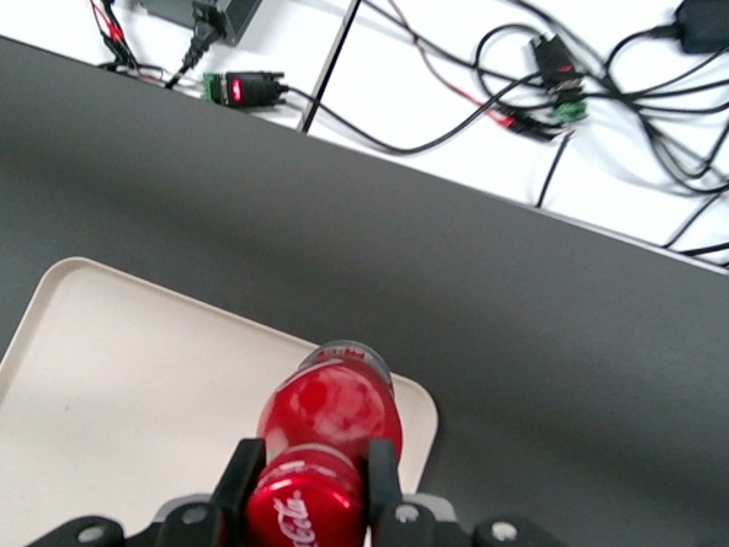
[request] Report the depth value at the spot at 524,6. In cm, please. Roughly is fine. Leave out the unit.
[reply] 56
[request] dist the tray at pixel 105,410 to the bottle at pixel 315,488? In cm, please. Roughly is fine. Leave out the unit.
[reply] 43
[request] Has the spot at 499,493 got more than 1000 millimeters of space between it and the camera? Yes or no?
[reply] no
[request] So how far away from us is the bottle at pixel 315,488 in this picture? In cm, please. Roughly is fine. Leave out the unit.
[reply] 12
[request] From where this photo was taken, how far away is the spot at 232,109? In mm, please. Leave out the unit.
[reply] 542
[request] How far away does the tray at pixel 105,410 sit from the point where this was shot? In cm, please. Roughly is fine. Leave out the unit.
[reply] 48
